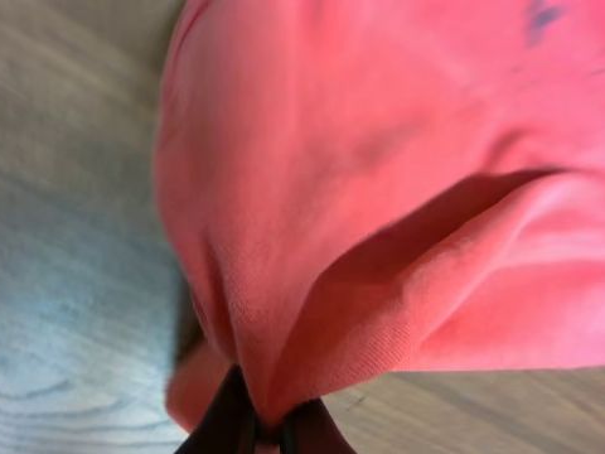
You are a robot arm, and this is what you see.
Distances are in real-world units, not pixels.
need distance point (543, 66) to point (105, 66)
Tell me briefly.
Between point (543, 66) and point (105, 66), the distance is 21.7 cm.
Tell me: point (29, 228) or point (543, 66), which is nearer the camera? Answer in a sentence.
When point (29, 228) and point (543, 66) are compared by distance to the camera, the closer is point (29, 228).
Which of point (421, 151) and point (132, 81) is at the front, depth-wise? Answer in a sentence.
In this photo, of point (421, 151) and point (132, 81), the one closer to the camera is point (132, 81).
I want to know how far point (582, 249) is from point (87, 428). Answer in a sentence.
Taking depth into account, point (582, 249) and point (87, 428) are 30.6 cm apart.
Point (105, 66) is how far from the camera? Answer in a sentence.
The estimated depth of point (105, 66) from the camera is 17.4 cm.
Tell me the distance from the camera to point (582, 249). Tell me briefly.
The camera sees point (582, 249) at a depth of 25.6 cm.
